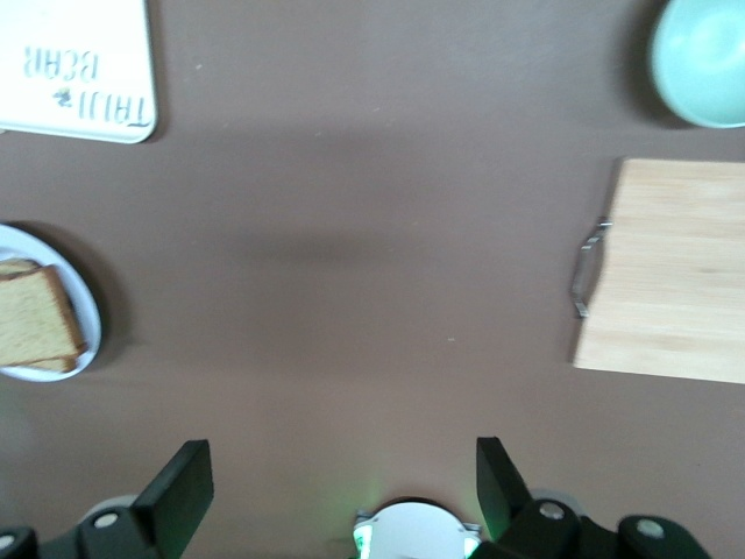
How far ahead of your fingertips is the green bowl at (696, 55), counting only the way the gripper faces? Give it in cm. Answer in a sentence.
The along-axis distance from the fingertips to the green bowl works out to 24.5 centimetres.
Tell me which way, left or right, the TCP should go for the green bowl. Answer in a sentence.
With the gripper as reference, the green bowl sits to the right.
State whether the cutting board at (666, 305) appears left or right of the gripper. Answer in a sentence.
In the photo, the cutting board is found to the right of the gripper.
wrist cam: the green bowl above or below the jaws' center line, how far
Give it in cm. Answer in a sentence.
From the hand camera's perspective, the green bowl is offset from the gripper centerline by 22.7 centimetres up.
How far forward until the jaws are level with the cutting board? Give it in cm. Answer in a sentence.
Projected onto the approach axis, the distance from the fingertips to the cutting board comes to 31.2 centimetres.
